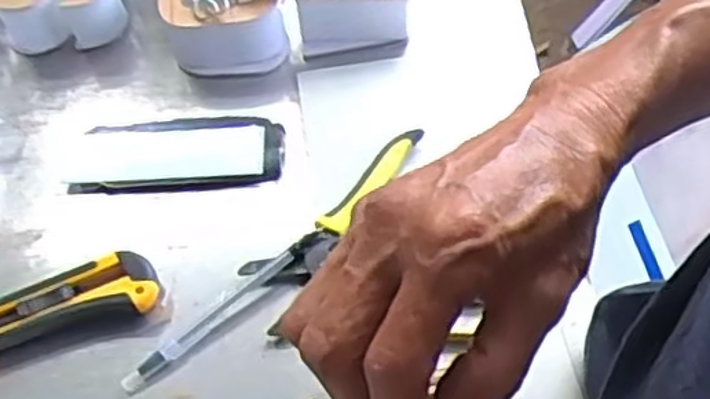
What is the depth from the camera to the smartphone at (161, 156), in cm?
59.5
